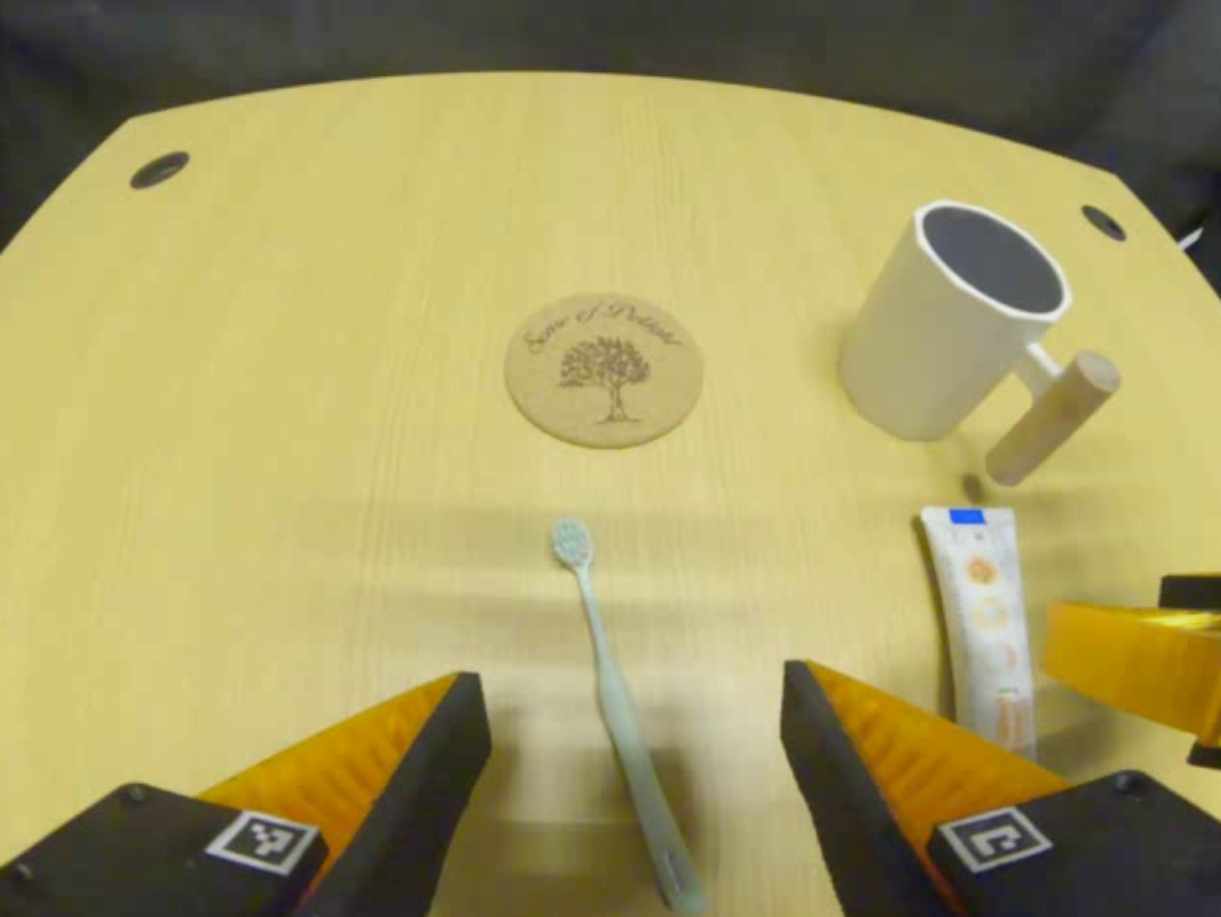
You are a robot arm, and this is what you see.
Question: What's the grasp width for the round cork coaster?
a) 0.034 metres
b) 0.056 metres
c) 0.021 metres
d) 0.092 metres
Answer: d

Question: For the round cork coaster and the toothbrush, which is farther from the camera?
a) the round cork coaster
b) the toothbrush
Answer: a

